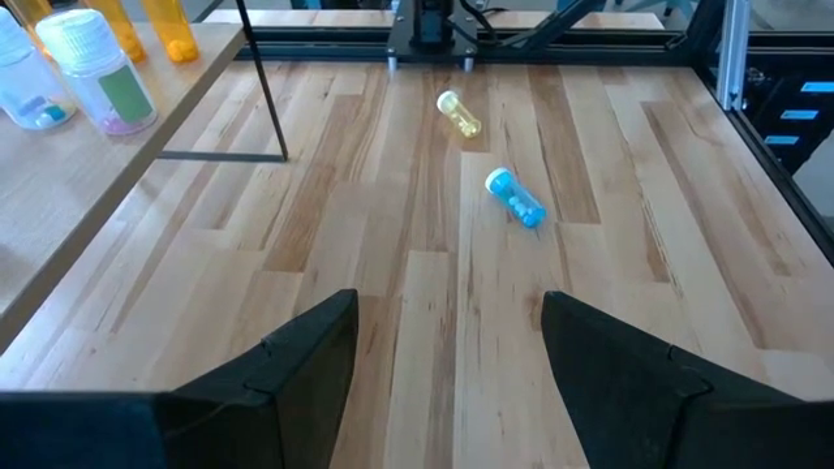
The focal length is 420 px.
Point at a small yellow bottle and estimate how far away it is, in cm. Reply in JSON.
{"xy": [450, 104], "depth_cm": 50.1}
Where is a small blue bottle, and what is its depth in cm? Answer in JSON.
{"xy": [502, 184], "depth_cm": 40.8}
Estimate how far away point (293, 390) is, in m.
0.063
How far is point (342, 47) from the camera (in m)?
0.608
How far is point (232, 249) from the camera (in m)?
0.388
